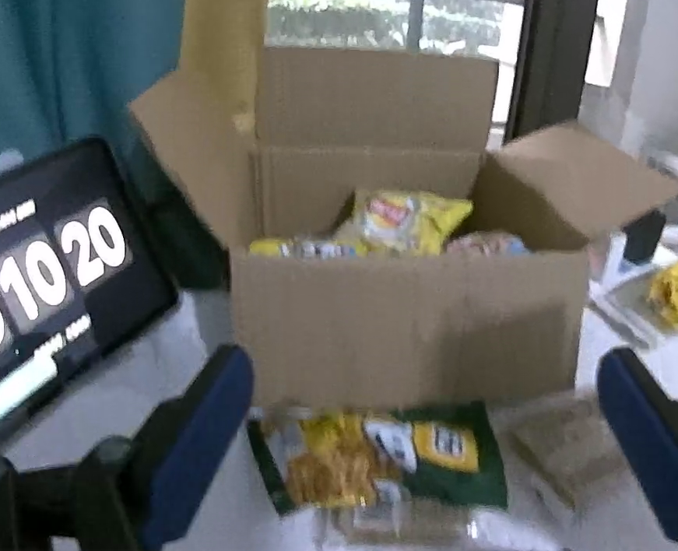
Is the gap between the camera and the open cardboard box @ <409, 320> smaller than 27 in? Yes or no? yes
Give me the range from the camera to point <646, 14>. 26.3 in
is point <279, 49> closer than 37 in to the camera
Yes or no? yes
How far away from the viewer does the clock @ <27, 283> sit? 12.7 in
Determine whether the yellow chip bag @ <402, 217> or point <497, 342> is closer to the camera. point <497, 342>
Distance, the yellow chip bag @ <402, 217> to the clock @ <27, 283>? 13.6 in
